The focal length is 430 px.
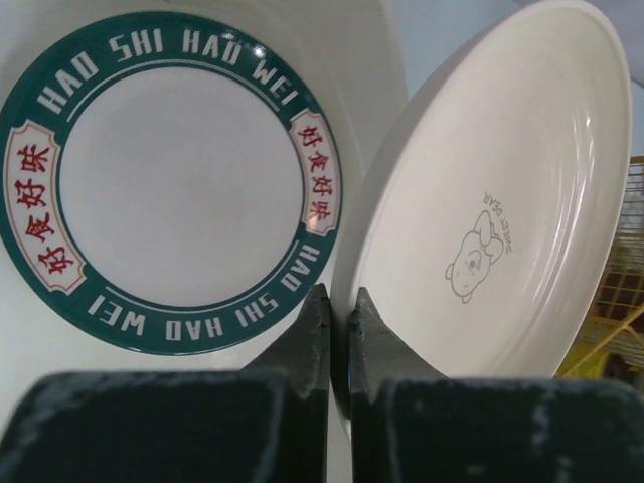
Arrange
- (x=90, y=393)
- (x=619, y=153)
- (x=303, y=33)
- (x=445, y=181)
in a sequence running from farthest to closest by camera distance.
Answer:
(x=303, y=33), (x=619, y=153), (x=445, y=181), (x=90, y=393)

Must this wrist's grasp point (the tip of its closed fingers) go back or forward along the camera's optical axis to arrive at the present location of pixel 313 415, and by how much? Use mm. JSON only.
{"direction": "back", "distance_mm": 102}

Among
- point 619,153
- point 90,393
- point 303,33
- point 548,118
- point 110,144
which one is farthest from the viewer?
point 303,33

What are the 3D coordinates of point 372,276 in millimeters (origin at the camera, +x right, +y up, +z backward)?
(17, -12, -143)

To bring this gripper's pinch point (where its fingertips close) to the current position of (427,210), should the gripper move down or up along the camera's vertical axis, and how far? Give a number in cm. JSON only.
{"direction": "up", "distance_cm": 3.0}

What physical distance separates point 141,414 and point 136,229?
0.26 m

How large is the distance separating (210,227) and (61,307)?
9.5 cm

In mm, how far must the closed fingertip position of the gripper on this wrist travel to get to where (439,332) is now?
61

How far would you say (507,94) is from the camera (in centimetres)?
15.8

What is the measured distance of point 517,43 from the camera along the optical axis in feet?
0.47

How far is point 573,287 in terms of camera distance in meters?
0.23

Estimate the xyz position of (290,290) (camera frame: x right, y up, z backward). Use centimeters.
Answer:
(-2.2, -3.4, -30.5)

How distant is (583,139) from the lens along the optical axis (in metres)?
0.20

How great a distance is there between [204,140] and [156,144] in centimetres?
3.0

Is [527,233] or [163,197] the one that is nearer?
[527,233]

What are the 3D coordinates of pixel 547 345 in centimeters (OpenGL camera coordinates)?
(12.6, -5.8, -23.2)

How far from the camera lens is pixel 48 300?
229 mm

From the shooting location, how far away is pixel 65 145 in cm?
24.0

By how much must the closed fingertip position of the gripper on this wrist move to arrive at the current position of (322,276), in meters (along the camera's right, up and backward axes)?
(-0.007, -0.007, -0.173)

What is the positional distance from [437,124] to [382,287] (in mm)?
58

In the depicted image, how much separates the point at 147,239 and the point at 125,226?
0.01m

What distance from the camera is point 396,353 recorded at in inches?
3.44

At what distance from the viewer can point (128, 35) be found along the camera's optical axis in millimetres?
242

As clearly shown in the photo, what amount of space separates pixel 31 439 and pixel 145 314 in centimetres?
24.8

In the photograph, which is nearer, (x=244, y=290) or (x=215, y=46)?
(x=215, y=46)

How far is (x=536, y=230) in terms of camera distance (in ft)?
0.70
